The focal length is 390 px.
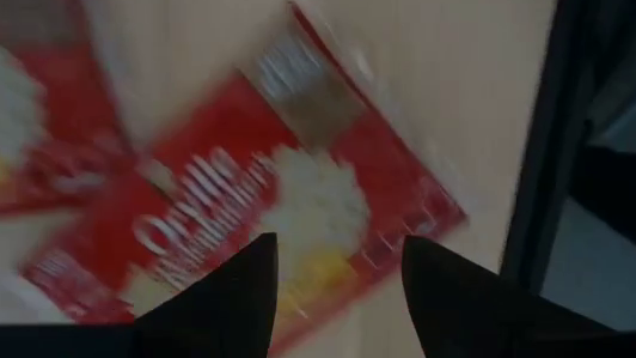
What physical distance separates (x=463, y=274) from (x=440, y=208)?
0.08 metres

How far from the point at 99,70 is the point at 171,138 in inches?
1.50

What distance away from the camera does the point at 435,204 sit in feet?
0.50

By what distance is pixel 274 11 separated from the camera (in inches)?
5.77

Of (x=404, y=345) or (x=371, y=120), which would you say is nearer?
(x=371, y=120)

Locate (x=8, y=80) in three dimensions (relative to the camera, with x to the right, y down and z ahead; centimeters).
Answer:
(-11.5, -3.6, 14.0)

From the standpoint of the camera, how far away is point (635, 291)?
0.17 m

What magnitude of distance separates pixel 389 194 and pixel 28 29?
0.14m

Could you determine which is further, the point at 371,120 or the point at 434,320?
the point at 371,120

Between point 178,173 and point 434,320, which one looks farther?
point 178,173

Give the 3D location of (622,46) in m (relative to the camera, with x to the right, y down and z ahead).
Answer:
(0.113, -0.049, 0.145)

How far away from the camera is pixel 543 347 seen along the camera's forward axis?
53 mm

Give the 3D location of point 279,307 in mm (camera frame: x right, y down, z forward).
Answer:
(-16, 54, 163)

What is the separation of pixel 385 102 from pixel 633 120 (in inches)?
3.83

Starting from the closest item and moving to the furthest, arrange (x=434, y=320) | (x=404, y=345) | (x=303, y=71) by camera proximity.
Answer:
(x=434, y=320) → (x=303, y=71) → (x=404, y=345)

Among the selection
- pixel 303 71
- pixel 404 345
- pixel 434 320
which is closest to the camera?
pixel 434 320

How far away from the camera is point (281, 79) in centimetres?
14.0

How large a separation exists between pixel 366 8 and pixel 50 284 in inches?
6.70

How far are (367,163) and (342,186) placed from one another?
13 millimetres

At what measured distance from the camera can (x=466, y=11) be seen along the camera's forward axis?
0.479 feet

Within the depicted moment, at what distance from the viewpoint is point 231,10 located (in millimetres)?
147

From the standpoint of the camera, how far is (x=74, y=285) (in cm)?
15.9

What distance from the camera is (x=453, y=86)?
0.15 meters
